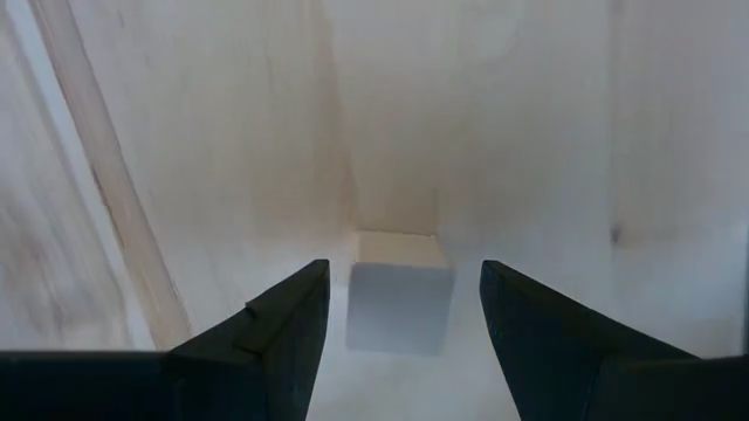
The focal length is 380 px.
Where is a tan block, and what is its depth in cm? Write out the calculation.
Location: (398, 305)
Opposite edges: (395, 353), (405, 235)
Apparent size = sqrt((405 - 395)^2 + (353 - 235)^2) = 118 px
Actual size ≈ 3.8 cm
Distance = focal length * actual size / apparent size = 380 * 3.8 / 118 = 12.2 cm
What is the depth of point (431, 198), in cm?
13.0
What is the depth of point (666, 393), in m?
0.048
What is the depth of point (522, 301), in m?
0.082
